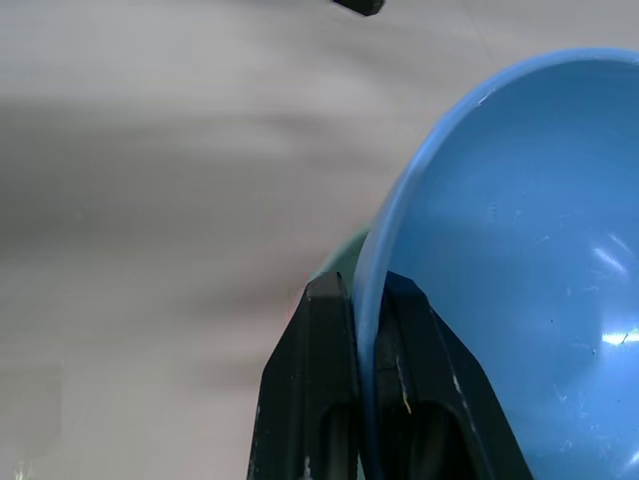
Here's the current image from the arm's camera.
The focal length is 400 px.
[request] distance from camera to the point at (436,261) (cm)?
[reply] Somewhere near 11.5 centimetres.
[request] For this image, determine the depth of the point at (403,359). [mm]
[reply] It's roughly 62 millimetres from the lens.
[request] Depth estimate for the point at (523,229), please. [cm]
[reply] 12.2 centimetres, roughly.
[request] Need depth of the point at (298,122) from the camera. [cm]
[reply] About 25.0 centimetres from the camera.
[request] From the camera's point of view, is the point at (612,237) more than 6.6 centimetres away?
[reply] yes
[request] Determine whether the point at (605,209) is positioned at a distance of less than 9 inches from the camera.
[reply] yes
